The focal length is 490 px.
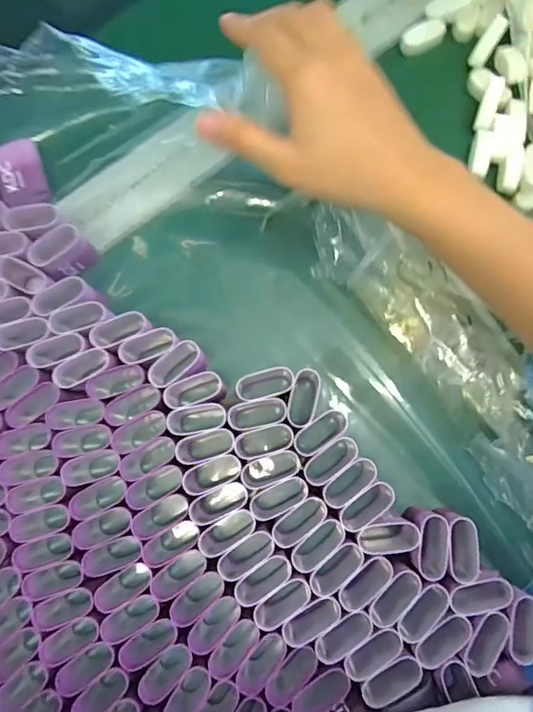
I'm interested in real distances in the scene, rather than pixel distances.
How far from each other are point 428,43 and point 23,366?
1.202ft

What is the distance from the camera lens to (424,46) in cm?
36.7

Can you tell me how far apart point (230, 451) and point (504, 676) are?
0.20 m

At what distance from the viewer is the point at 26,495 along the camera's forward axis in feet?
1.03

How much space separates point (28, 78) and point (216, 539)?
348 mm

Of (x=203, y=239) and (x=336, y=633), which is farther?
(x=203, y=239)

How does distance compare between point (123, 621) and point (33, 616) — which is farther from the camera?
point (123, 621)

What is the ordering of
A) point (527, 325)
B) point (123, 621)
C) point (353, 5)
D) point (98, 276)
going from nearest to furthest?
point (527, 325)
point (123, 621)
point (98, 276)
point (353, 5)

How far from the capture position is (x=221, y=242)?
0.34 metres

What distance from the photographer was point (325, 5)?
0.28m

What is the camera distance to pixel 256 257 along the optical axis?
338mm

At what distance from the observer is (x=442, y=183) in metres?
0.26

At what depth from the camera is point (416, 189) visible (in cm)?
25.9

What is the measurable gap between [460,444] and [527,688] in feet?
0.44

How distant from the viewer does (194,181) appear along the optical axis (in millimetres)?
355

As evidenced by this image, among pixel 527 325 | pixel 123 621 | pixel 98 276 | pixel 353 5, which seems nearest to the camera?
pixel 527 325

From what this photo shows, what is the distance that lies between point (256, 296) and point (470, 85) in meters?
0.22

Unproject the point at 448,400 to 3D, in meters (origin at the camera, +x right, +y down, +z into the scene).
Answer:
(0.123, 0.030, 0.331)

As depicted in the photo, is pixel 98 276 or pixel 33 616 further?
pixel 98 276

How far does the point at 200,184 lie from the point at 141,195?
4.4 centimetres

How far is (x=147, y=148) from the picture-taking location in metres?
0.36

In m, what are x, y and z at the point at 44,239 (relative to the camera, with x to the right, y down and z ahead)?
(-0.140, -0.073, 0.309)

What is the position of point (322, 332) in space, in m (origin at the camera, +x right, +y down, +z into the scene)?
(0.037, -0.015, 0.329)
